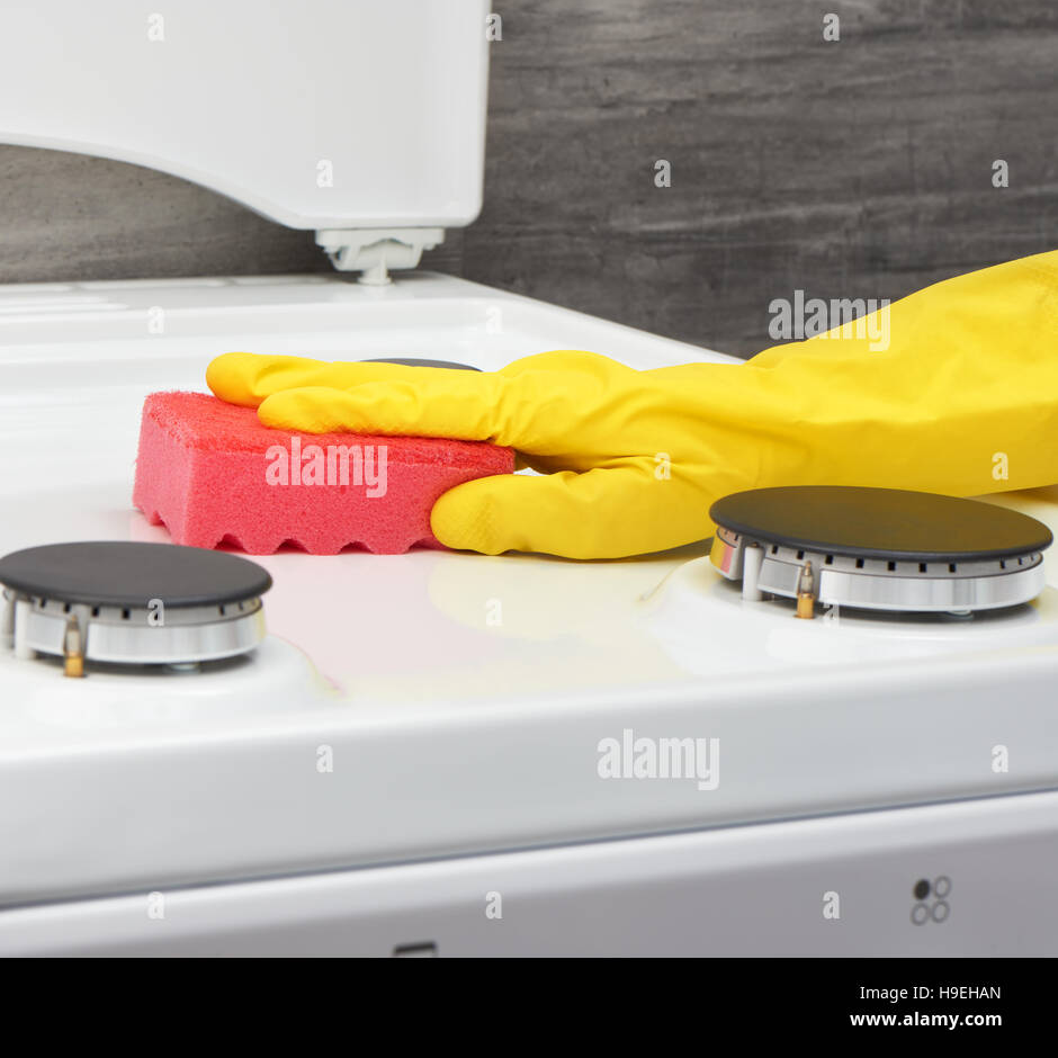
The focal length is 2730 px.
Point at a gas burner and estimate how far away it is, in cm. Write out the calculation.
Pixel: (877, 550)
Edges: (713, 539), (1041, 562)
Size in pixels = sqrt((1041 - 713)^2 + (562 - 539)^2) = 329 px
Actual size: about 9.3 cm
Depth = focal length * actual size / size in pixels = 2730 * 9.3 / 329 = 77.2 cm
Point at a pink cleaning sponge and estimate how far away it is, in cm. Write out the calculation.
Pixel: (292, 481)
Edges: (136, 468), (508, 472)
Size in pixels = sqrt((508 - 136)^2 + (472 - 468)^2) = 372 px
Actual size: about 11.8 cm
Depth = focal length * actual size / size in pixels = 2730 * 11.8 / 372 = 86.6 cm
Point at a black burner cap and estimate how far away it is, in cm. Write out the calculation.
Pixel: (881, 525)
Edges: (708, 512), (1051, 536)
Size in pixels = sqrt((1051 - 708)^2 + (536 - 512)^2) = 344 px
Actual size: about 9.9 cm
Depth = focal length * actual size / size in pixels = 2730 * 9.9 / 344 = 78.6 cm
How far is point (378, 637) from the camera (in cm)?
77.9
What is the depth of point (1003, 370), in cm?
89.5
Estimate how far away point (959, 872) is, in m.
0.743
